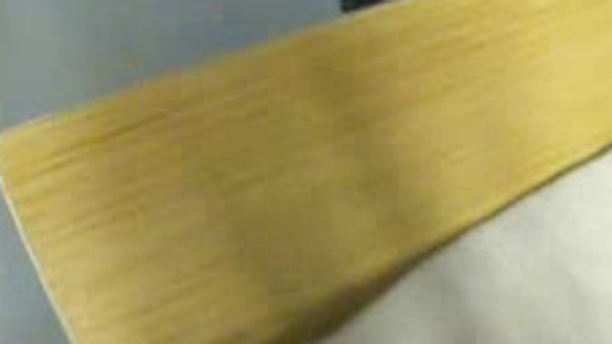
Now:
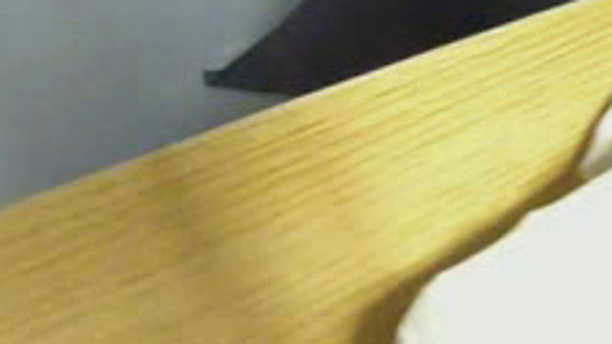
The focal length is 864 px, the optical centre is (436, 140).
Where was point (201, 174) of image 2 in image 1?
[379, 43]
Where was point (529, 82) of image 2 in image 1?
out of view
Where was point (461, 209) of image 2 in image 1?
out of view
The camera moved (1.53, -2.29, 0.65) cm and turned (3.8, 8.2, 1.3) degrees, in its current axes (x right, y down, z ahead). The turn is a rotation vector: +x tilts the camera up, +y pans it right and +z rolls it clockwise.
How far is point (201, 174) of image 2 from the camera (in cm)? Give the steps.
Same point in image 1: (379, 43)
Lens distortion: too large to triangulate
Depth by eye ≈ 21.2 cm
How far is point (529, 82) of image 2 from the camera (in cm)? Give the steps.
Same point in image 1: out of view, so can't triangulate
Depth by eye ≈ 28.1 cm
